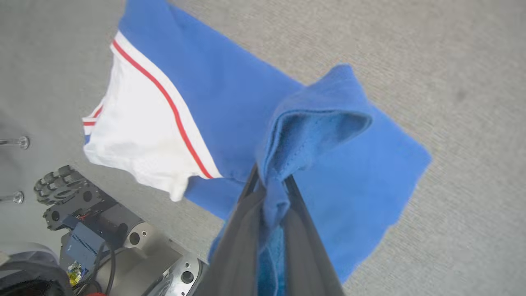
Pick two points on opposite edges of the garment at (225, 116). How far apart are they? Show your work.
Physical size ≈ 29.6 cm
Opposite edges: (113, 63), (406, 202)
Size in the image = √((406 − 113)² + (202 − 63)²) = 324 px
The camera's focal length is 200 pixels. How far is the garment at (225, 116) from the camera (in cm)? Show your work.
Depth = focal length × physical size / size in the image = 200 × 29.6 / 324 = 18.3 cm
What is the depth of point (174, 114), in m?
0.19
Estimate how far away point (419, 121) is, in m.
0.18
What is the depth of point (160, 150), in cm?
19.2
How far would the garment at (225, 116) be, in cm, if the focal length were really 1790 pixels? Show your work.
Depth = focal length × physical size / size in the image = 1790 × 29.6 / 324 = 163.5 cm
